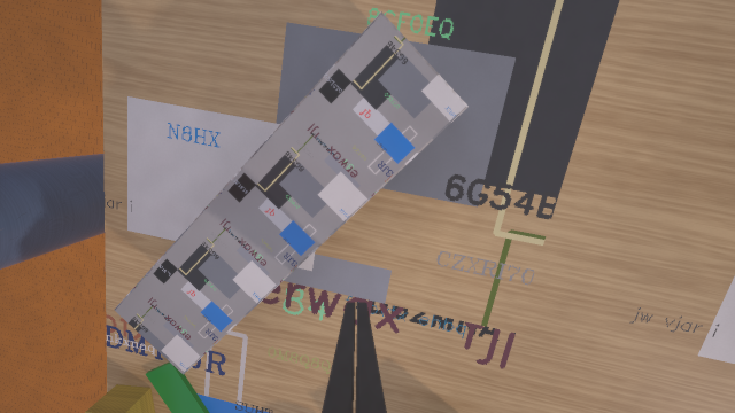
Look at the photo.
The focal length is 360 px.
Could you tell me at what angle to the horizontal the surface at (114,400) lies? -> 90°
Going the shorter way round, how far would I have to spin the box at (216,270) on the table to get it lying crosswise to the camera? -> 45°
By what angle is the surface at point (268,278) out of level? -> 0°
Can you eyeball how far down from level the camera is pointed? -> 75°
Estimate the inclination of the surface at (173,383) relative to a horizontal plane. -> 0°
